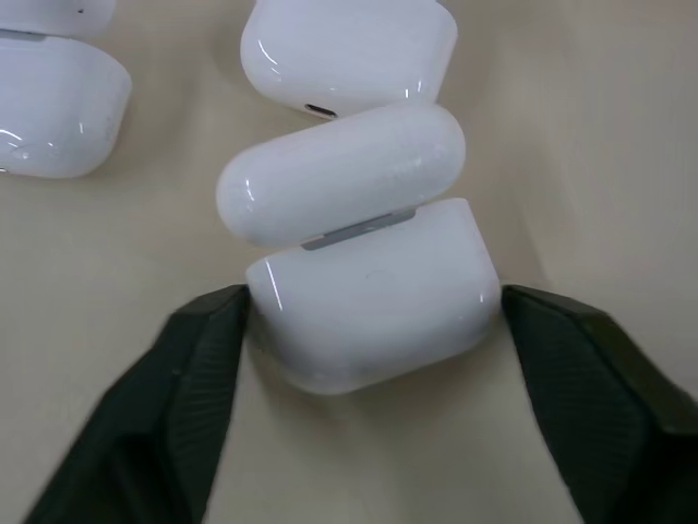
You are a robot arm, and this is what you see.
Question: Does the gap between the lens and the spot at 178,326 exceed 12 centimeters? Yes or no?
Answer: no

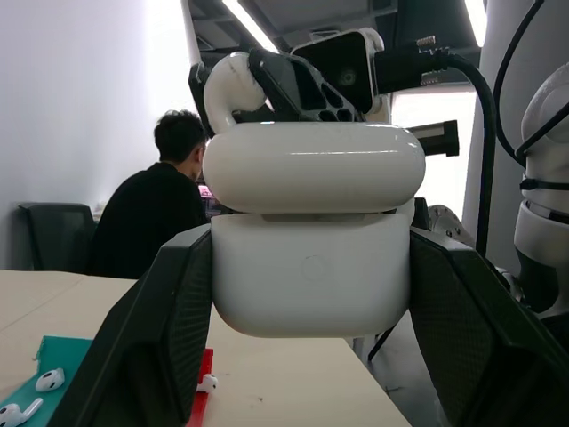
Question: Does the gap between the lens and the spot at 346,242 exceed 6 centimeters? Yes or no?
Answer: yes

